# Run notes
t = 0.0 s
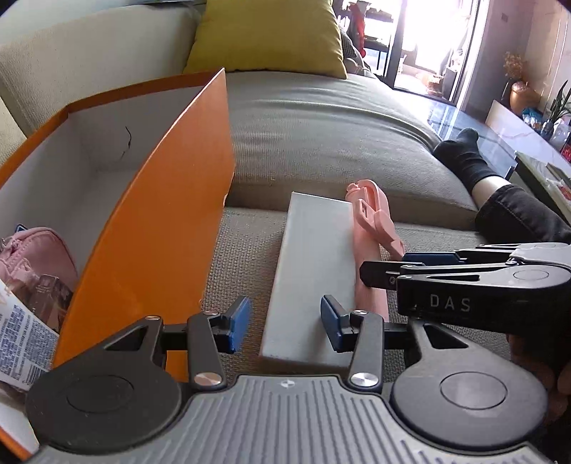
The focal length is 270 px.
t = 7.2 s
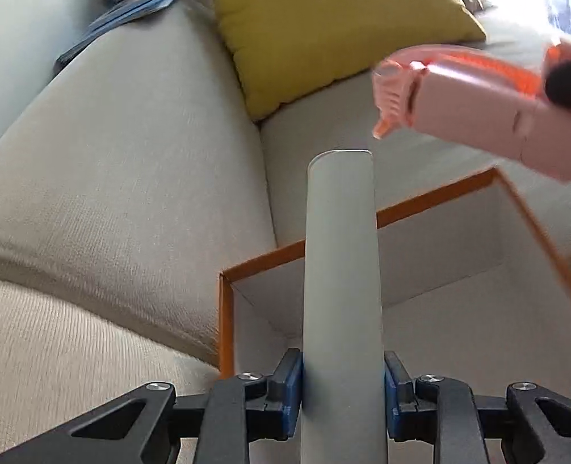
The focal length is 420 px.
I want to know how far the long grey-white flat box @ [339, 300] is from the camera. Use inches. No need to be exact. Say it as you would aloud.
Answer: Five inches
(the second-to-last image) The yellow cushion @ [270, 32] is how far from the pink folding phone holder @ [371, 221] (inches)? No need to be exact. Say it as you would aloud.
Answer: Twenty-six inches
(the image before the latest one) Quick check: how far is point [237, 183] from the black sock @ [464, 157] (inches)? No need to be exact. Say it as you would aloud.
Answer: Fifteen inches
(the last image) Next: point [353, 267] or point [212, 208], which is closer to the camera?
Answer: Point [353, 267]
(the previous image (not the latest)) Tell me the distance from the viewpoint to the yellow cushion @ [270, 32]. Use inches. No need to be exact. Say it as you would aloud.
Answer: Twenty-two inches
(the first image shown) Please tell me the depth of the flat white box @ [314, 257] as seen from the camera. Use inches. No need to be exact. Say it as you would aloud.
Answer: Eight inches
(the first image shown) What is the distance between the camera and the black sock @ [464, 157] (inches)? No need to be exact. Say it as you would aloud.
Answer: Fifteen inches
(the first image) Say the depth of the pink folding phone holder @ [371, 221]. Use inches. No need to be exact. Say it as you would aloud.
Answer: Eight inches
